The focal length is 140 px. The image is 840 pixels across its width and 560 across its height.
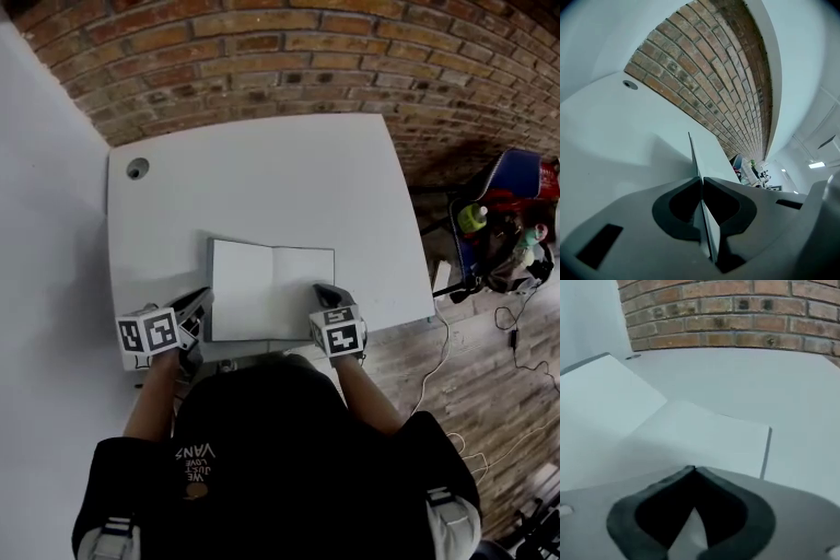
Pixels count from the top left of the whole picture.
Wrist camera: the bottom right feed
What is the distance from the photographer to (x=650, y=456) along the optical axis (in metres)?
0.140

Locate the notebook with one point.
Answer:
(627, 421)

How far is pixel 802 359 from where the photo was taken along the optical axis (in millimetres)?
343

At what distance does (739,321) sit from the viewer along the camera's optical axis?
39.5cm

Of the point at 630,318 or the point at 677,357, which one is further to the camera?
the point at 630,318

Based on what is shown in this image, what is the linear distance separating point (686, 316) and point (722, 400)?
1.365 feet

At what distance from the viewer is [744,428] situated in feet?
0.535

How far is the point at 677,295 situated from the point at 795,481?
0.594 m

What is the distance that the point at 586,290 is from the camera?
0.934 ft

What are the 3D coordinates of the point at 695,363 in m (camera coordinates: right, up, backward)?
(-0.012, 0.154, -0.356)

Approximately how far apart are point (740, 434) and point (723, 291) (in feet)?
1.553

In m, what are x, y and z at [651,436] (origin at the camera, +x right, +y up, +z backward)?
(-0.058, -0.021, -0.161)

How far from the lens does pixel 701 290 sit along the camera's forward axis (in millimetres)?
351

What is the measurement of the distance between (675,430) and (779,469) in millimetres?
120

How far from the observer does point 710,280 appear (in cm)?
32.2

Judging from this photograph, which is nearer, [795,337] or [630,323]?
[795,337]

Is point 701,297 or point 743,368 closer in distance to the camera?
point 743,368

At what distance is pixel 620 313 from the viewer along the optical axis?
451 mm
